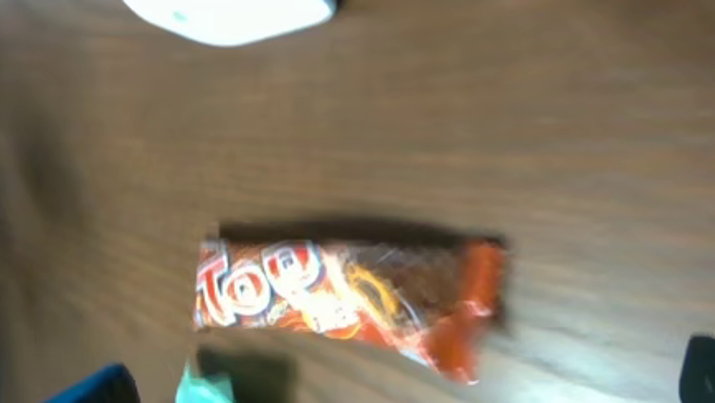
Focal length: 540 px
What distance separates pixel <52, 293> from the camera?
~0.449 metres
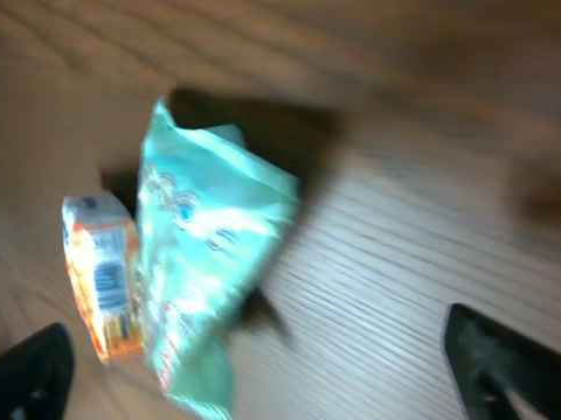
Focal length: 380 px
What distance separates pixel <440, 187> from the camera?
~0.123 metres
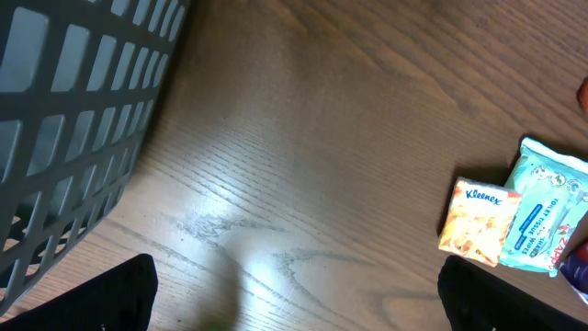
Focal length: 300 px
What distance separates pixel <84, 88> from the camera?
~0.128 metres
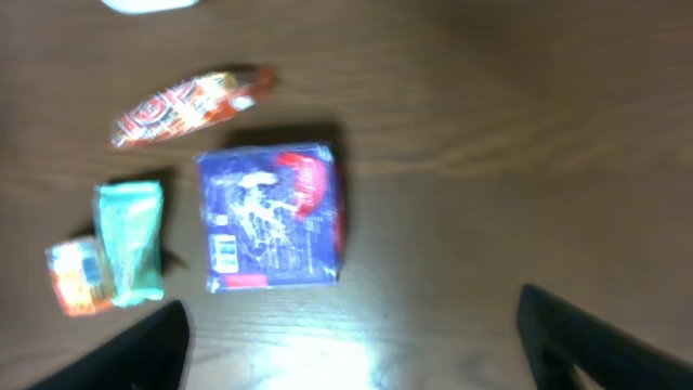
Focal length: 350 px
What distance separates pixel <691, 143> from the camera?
~0.334 metres
